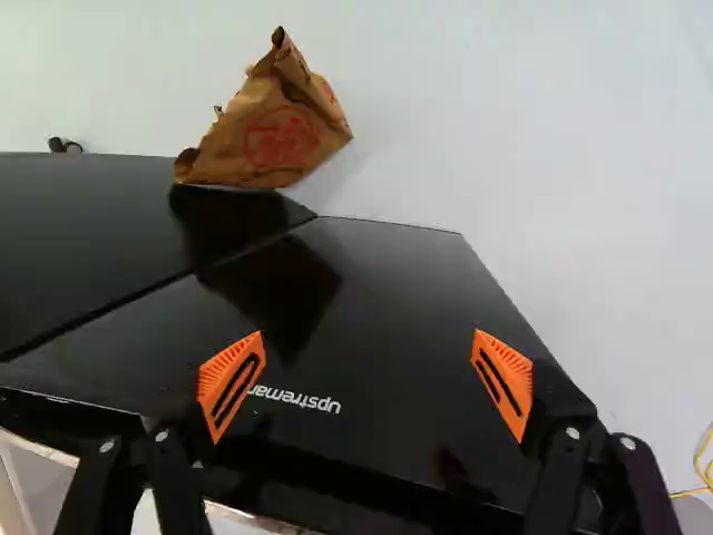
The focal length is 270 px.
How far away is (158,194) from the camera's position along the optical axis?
52.0cm

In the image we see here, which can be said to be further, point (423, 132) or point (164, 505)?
point (423, 132)

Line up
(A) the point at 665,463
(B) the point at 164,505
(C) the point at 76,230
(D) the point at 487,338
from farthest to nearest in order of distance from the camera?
(A) the point at 665,463 → (C) the point at 76,230 → (D) the point at 487,338 → (B) the point at 164,505

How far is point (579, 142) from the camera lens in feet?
2.352

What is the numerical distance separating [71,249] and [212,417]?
35.0 centimetres

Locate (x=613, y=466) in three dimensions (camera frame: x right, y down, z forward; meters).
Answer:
(0.094, 0.071, 0.098)

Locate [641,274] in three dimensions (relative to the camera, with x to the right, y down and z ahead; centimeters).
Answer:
(85.2, -1.8, 81.1)

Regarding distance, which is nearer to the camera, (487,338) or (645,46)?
(487,338)

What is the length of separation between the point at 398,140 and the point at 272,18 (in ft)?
1.595

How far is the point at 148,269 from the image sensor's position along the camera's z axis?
0.334 meters

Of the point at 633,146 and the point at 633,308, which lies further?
the point at 633,308

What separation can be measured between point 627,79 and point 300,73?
815 mm

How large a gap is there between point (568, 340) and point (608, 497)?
1029 mm

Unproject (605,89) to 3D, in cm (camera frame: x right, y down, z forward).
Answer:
(61.5, -49.4, 66.5)

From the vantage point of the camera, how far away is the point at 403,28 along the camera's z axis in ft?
2.259

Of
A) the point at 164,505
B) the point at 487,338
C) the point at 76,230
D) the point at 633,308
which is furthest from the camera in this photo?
the point at 633,308

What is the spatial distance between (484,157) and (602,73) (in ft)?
1.094

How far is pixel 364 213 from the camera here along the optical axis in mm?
884

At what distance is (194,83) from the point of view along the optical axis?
32.40 inches

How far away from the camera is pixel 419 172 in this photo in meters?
0.810

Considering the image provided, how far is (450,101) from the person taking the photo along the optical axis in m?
0.732

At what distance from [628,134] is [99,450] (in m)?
1.098

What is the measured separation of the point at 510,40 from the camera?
661 mm
